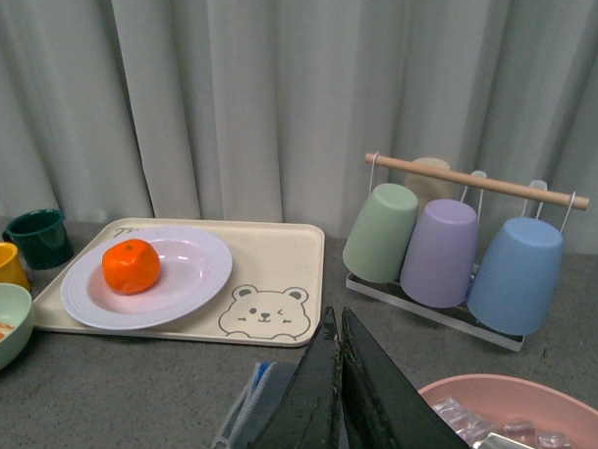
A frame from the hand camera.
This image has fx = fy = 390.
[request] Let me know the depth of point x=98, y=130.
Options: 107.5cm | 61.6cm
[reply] 61.6cm
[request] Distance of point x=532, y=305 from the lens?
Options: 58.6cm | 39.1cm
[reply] 39.1cm
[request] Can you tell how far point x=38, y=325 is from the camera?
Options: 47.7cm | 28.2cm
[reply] 47.7cm
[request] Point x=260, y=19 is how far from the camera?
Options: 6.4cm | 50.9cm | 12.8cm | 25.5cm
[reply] 50.9cm
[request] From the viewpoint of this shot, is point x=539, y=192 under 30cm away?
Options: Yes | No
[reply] No
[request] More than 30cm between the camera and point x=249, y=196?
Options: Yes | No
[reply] Yes
